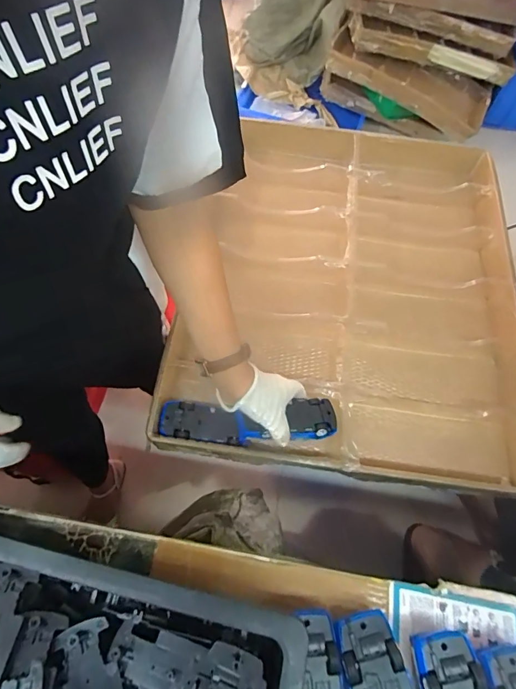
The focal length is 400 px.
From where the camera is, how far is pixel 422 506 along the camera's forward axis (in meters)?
1.102

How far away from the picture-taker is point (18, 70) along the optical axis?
6.81 inches

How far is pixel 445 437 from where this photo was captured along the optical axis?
0.620m

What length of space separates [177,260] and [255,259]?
0.330m

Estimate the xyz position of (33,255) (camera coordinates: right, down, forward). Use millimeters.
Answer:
(-422, -169, 734)

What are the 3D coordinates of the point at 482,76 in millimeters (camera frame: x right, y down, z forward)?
(862, -1031, 1473)

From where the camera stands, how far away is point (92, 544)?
41.9 cm

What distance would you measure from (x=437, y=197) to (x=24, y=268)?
0.826 meters

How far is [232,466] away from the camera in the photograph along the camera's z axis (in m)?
1.148

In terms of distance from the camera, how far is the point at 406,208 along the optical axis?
78.0 cm

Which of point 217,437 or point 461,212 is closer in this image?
point 217,437

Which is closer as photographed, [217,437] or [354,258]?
[217,437]

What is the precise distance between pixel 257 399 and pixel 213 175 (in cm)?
24.8

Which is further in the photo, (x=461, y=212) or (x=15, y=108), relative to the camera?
(x=461, y=212)

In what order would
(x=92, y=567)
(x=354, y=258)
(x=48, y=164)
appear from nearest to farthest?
(x=48, y=164), (x=92, y=567), (x=354, y=258)

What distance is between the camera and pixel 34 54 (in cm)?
17.3

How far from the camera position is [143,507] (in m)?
1.209

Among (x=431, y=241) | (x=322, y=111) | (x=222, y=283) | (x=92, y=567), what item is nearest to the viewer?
(x=92, y=567)

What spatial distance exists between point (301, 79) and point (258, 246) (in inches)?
54.56

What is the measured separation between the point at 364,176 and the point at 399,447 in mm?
490

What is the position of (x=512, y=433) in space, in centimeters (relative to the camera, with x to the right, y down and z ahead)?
(37.4, 13.0, 59.6)

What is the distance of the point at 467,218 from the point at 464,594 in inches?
25.68

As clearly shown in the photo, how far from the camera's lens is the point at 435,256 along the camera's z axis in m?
0.732
